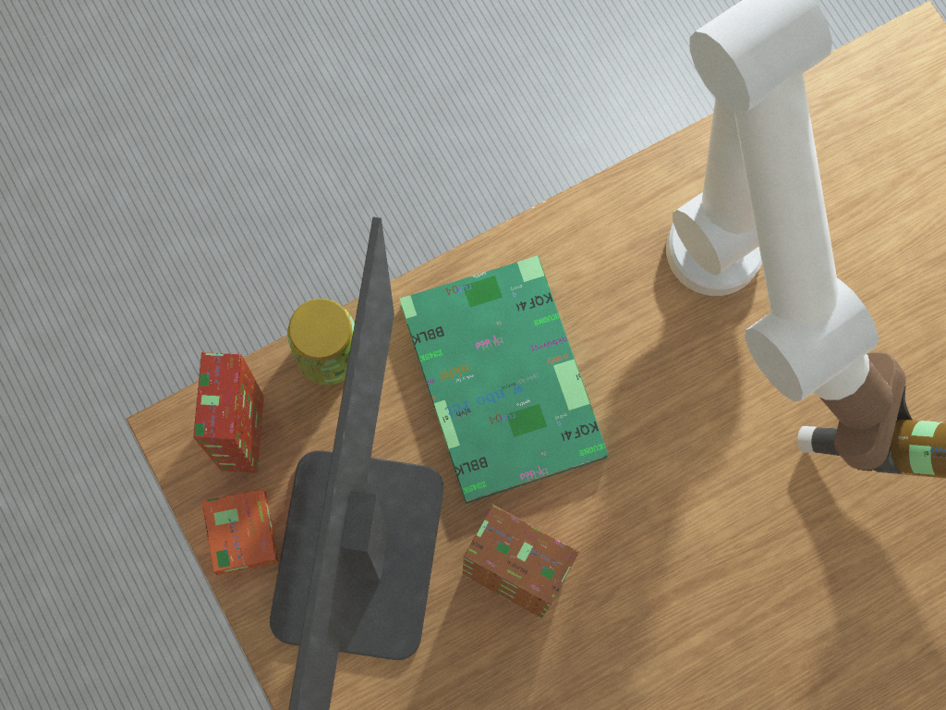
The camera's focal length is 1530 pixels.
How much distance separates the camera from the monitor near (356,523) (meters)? 1.46 m.
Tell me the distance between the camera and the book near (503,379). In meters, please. Approximately 1.76 m.
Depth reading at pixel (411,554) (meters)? Roughly 1.72 m.
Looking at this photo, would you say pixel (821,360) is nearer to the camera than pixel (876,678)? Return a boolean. True
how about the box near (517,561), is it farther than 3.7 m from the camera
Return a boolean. False
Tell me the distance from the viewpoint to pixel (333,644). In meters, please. Approximately 1.53 m.
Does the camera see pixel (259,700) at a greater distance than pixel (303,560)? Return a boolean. True
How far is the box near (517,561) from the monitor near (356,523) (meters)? Just about 0.20 m.
